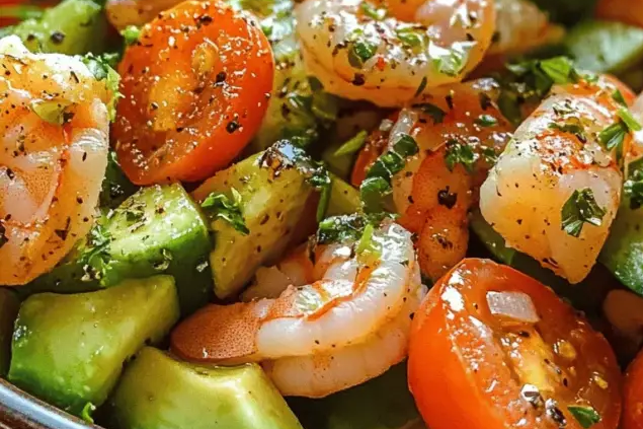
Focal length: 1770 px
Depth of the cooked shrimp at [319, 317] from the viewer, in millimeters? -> Approximately 274 millimeters.
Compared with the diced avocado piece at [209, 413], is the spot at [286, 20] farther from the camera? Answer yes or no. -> Yes.
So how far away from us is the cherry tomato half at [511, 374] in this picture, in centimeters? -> Approximately 27.4 centimeters.
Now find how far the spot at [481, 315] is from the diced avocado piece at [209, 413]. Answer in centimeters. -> Approximately 4.5 centimeters.
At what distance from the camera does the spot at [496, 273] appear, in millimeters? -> Approximately 285 millimeters.
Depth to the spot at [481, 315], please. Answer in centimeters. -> Approximately 27.7 centimeters.
